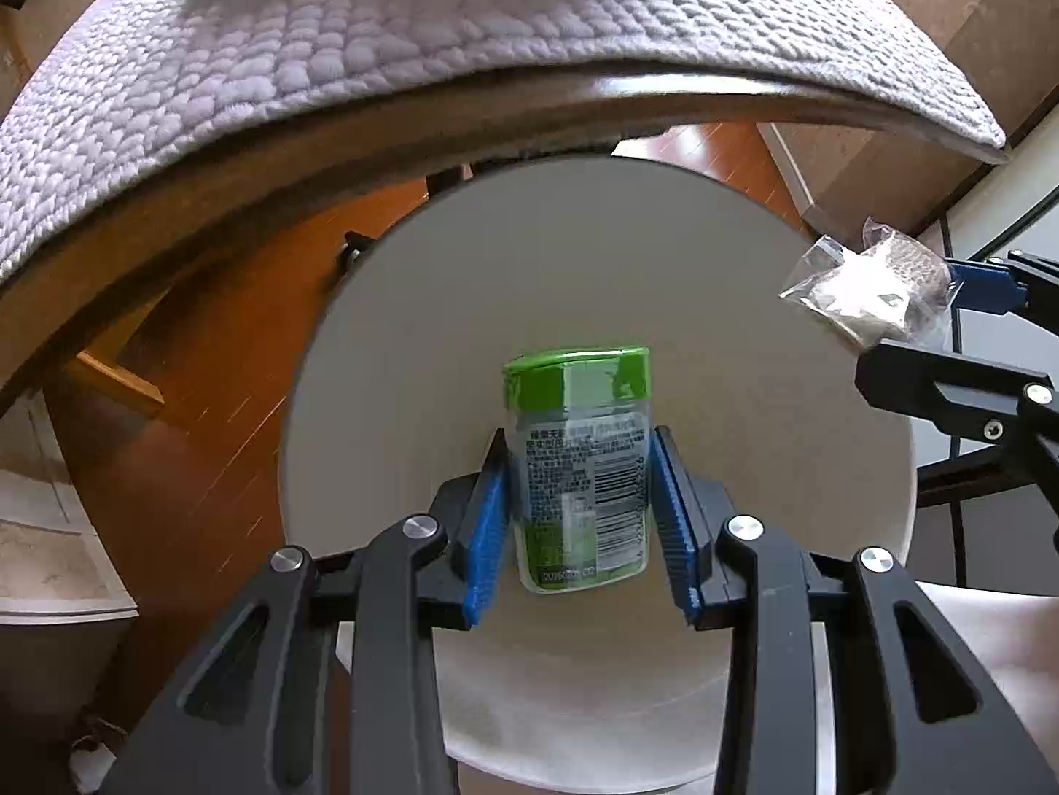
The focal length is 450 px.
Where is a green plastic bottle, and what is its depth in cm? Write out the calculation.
Location: (581, 407)
Edge pixels: (512, 473), (647, 467)
Apparent size = √((647 − 512)² + (473 − 467)²) = 135 px
Physical size ≈ 3.2 cm
Depth = focal length × physical size / apparent size = 450 × 3.2 / 135 = 10.7 cm
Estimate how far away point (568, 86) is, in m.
0.101
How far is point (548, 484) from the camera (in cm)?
10.0
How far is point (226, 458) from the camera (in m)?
0.776
